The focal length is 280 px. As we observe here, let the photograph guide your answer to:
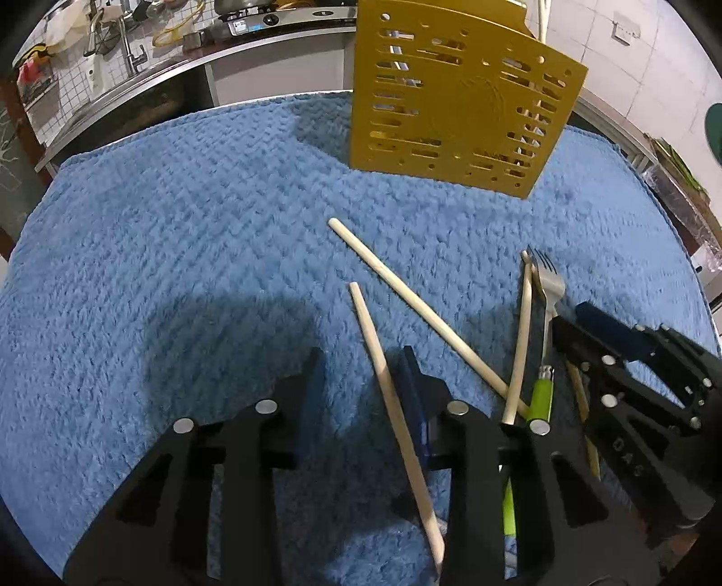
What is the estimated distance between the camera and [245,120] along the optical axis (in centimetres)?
23.6

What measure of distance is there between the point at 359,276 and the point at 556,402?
132 millimetres

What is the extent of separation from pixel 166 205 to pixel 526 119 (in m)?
0.27

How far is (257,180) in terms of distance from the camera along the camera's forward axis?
184mm

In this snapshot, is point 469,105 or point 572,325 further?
point 469,105

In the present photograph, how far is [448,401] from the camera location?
8.1cm

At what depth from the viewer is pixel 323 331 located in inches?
5.18

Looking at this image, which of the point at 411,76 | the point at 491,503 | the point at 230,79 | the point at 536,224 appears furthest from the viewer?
the point at 230,79

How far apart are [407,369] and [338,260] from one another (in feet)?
0.24

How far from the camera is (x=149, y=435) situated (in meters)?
0.10

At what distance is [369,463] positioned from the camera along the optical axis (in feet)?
0.34

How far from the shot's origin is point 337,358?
125 millimetres

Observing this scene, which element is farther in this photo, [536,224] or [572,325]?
[536,224]

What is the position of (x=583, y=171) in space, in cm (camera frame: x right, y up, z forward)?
(28.3, 14.8, 24.6)

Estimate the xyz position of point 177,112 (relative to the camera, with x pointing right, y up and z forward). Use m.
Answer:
(-0.610, 0.584, 0.636)

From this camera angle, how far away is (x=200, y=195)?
17.5 centimetres

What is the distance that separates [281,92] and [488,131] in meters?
0.99

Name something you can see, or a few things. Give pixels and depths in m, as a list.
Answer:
- green-handled fork [548, 289]: 0.137 m
- blue towel [181, 226]: 0.161 m
- yellow perforated utensil caddy [460, 104]: 0.140 m
- long chopstick [424, 311]: 0.137 m
